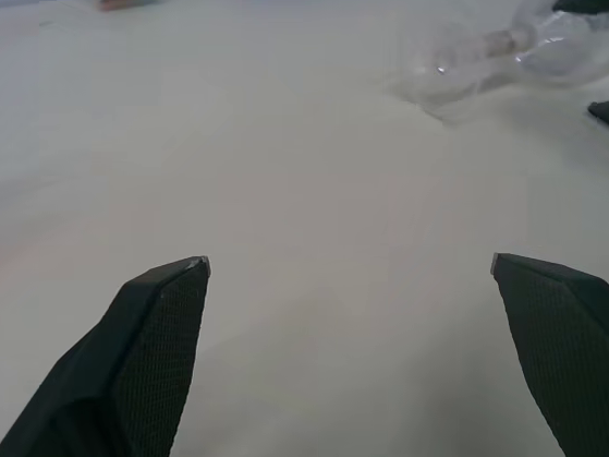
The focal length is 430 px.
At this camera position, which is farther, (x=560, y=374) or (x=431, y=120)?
(x=431, y=120)

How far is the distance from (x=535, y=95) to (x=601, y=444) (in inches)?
10.91

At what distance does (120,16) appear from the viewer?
0.45 metres

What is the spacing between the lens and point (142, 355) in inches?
2.62

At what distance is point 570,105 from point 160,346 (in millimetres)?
300

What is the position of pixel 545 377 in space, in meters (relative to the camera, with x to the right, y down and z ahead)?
(0.045, 0.028, 0.078)

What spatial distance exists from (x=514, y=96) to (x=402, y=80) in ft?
0.25

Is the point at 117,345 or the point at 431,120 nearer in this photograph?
the point at 117,345

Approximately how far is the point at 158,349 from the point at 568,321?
0.07 metres

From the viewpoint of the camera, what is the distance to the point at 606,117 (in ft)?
0.83

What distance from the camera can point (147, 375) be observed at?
0.223ft

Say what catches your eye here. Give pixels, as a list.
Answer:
- glass (503, 48)

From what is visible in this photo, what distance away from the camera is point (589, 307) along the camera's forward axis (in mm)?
67

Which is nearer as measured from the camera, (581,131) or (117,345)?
(117,345)

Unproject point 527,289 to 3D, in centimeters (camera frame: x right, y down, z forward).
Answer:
(4.5, 1.2, 8.5)

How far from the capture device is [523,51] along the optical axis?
0.32 metres

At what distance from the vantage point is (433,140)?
0.823ft

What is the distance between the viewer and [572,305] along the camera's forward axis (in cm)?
7.0
